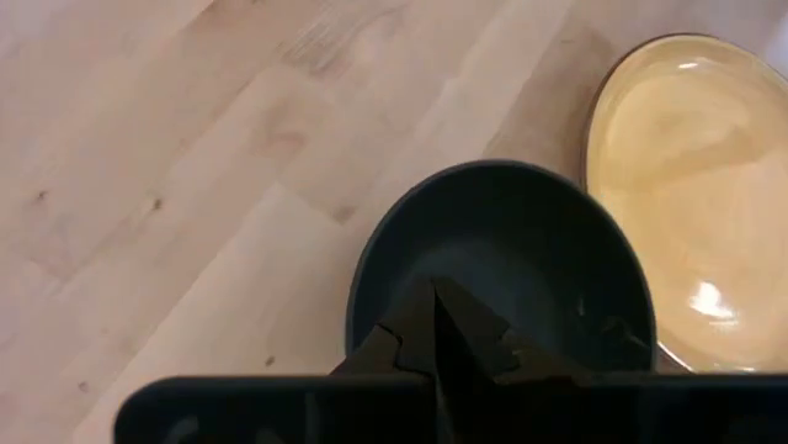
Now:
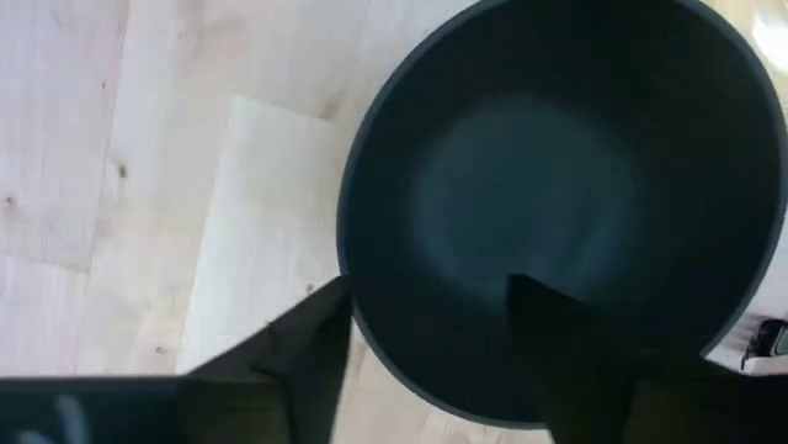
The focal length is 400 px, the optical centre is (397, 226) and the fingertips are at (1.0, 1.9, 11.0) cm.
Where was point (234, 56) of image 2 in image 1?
[286, 158]
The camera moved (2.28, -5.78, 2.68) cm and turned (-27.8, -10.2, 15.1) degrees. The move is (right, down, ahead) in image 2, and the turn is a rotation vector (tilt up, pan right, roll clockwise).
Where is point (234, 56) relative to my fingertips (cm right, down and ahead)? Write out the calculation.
Same point in image 1: (286, 158)
Lens distortion: small
Corrected for the turn = (286, 158) rotated by (27.8, 10.2, -15.1) degrees = (301, -38)
Parallax in y = -38 - 56 = -94 px
Pixels from centre = -38 - 226 = -264 px
Depth = (focal length * move down - pixels from centre * move ahead) / parallax = (400 * (-5.78) - (-264) * 2.68) / (-94) = (-2312 - (-707.52)) / (-94) = -1604.48 / (-94) = 17.1 cm
Right of the camera = (x - centre x) * depth / focal length = (234 - 397) * 17.1 / 400 = -7.0 cm
Down from the camera = (y - centre y) * depth / focal length = (56 - 226) * 17.1 / 400 = -7.3 cm
From the fingertips = (right, down, depth) - fingertips = (-7.0, -7.3, 17.1) - (1.0, 1.9, 11.0) = (-8.0, -9.2, 6.1) cm
Between the fingers? no
